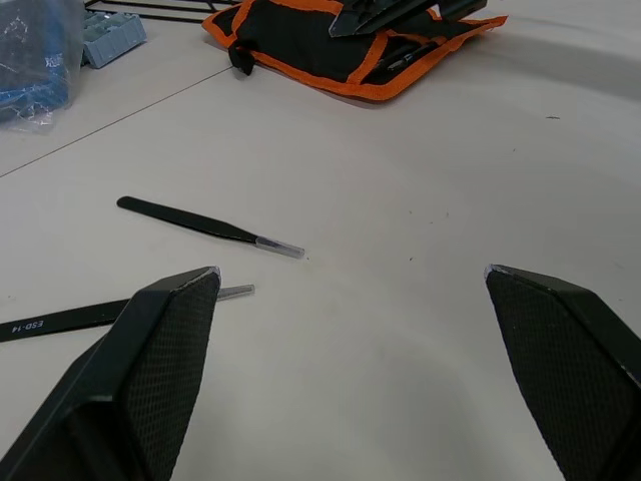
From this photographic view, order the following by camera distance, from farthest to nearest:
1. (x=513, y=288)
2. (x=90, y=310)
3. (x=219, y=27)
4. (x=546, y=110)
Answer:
1. (x=219, y=27)
2. (x=546, y=110)
3. (x=90, y=310)
4. (x=513, y=288)

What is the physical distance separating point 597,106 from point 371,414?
255 mm

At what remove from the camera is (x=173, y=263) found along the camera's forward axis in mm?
200

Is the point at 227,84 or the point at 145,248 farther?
the point at 227,84

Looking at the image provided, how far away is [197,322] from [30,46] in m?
0.356

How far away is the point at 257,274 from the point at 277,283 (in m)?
0.012

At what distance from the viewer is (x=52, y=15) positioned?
326 mm

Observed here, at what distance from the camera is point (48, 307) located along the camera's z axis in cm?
18.7

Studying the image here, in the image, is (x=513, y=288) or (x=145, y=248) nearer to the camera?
(x=513, y=288)

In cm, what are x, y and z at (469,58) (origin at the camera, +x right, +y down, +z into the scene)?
(12.2, -14.8, 32.2)

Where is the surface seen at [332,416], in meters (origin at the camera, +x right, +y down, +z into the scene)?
(0.004, 0.062, 0.138)

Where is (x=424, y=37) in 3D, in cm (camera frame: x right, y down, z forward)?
(8.1, -15.6, 30.4)

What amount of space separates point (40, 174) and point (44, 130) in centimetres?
6.3

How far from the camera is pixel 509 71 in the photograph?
301mm

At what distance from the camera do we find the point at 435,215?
203 millimetres

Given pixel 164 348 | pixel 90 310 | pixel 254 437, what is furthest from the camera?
pixel 90 310

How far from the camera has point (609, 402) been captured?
6.0 centimetres

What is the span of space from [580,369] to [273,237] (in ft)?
0.515

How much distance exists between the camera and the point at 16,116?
0.948 ft

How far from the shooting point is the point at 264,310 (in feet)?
0.576

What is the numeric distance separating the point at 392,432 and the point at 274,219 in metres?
0.123

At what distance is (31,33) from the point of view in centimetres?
32.0

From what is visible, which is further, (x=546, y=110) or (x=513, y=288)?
(x=546, y=110)
